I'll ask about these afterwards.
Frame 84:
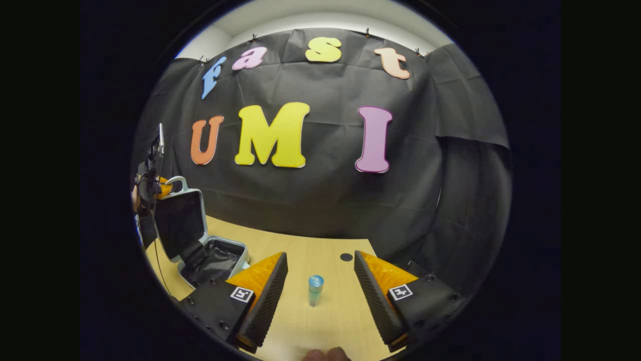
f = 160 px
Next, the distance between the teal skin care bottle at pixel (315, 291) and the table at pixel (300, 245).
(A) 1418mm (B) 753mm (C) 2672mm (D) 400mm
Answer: D
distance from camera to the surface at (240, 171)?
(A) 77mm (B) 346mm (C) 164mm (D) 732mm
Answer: D
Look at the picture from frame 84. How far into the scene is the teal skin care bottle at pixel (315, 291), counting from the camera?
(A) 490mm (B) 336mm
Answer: B
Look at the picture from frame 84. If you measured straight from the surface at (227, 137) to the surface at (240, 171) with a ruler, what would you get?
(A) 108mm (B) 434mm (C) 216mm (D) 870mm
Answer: C
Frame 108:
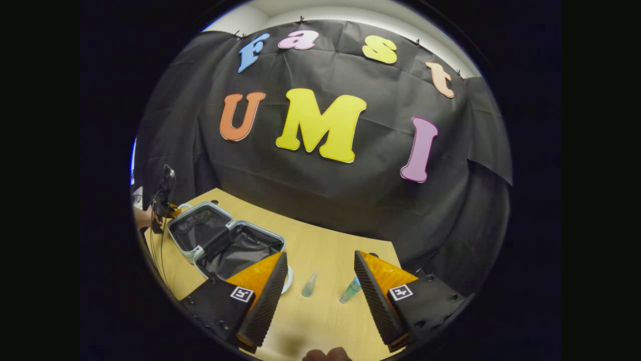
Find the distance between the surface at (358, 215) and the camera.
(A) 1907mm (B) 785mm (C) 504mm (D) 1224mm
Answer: B
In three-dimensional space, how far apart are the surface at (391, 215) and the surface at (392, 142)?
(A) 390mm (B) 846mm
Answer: A
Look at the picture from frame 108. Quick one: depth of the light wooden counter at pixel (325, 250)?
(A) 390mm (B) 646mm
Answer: B
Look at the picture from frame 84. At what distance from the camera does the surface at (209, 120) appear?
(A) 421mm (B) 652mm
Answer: B
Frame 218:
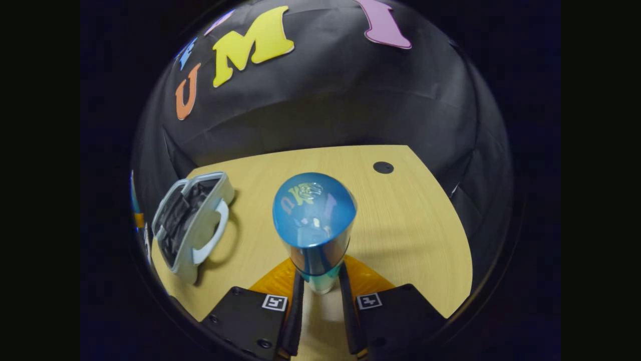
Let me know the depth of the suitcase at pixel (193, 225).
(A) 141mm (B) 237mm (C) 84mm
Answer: B
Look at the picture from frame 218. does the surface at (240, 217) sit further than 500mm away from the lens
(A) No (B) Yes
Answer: A
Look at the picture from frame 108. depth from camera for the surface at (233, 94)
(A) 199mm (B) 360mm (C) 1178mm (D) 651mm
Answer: D
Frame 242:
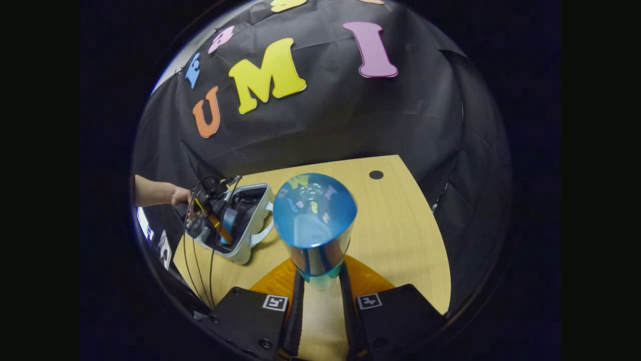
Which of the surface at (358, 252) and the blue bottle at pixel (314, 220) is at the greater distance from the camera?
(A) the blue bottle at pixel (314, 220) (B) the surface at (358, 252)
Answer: B
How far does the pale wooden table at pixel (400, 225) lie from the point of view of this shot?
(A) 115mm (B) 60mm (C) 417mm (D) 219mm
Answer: C
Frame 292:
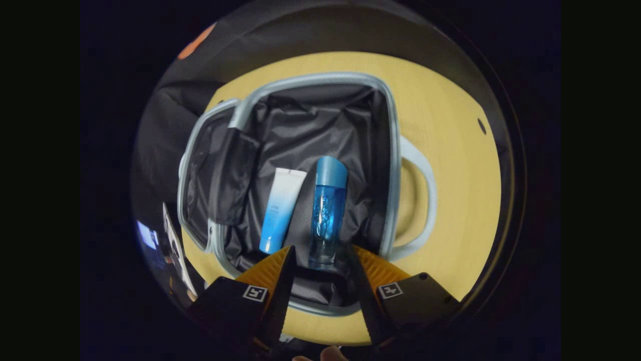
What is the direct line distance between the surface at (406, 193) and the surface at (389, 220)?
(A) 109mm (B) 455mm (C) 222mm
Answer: A
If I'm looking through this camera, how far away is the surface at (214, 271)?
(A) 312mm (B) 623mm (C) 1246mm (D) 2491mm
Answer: A
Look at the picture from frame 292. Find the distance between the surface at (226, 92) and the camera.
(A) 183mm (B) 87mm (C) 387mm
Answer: C
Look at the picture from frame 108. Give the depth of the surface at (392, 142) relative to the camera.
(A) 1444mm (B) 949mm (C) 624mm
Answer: C
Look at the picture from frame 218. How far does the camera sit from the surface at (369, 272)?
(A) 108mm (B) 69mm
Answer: A
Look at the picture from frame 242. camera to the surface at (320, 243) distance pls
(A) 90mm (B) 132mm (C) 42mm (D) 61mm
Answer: D
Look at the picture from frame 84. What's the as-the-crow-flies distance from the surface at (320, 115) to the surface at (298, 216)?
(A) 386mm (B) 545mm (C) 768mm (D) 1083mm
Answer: B
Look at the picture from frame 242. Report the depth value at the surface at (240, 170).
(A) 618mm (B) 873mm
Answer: B
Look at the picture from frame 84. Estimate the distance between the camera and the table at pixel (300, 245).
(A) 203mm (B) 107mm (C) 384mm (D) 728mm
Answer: D
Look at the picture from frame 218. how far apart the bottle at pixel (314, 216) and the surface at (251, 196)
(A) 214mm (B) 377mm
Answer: B
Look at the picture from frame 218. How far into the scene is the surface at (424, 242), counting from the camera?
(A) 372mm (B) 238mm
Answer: B
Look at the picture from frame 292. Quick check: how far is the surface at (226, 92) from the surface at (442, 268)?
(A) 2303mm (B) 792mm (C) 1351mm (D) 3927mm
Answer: B
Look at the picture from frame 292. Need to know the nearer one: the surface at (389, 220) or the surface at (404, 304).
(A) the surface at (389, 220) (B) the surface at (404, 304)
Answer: B
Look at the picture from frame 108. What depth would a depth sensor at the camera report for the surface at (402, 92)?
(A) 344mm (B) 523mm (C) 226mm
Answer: B
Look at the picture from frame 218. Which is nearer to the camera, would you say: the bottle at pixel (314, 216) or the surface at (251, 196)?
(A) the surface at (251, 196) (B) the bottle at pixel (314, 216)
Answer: B
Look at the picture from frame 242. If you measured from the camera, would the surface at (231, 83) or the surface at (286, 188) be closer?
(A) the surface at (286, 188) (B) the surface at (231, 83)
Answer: A
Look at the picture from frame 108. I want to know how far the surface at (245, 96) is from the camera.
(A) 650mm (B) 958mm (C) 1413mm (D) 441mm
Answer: A
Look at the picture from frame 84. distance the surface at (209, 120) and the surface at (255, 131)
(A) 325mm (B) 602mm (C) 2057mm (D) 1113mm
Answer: A
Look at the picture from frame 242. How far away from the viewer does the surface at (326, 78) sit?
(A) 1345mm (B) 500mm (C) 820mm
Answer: B
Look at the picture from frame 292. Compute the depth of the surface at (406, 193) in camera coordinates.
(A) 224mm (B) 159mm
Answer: A
